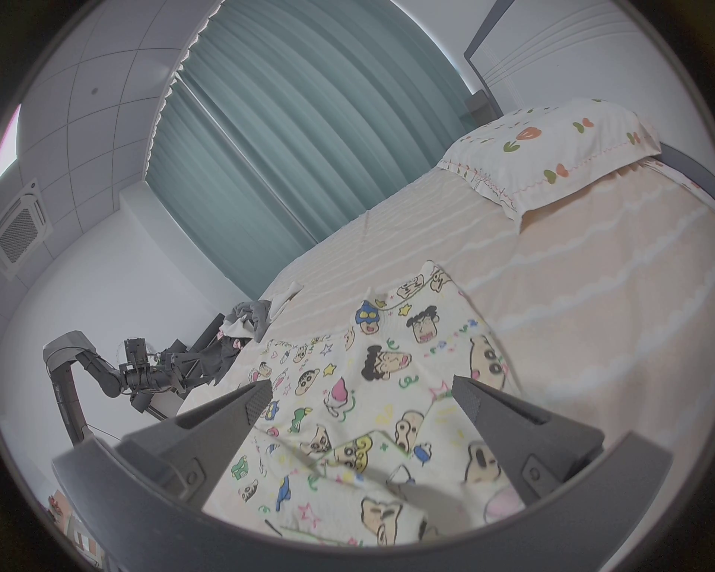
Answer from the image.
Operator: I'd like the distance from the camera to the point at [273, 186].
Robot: 147.8 cm
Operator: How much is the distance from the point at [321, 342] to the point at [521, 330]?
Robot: 30.7 cm
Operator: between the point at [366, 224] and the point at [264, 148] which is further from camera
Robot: the point at [264, 148]
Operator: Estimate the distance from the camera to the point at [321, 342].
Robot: 34.8 cm
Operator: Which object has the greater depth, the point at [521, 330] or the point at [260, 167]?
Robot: the point at [260, 167]
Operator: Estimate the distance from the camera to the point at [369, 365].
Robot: 22.7 cm
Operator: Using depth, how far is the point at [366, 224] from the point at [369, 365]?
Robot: 74.9 cm
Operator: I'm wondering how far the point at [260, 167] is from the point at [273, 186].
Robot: 20.3 cm
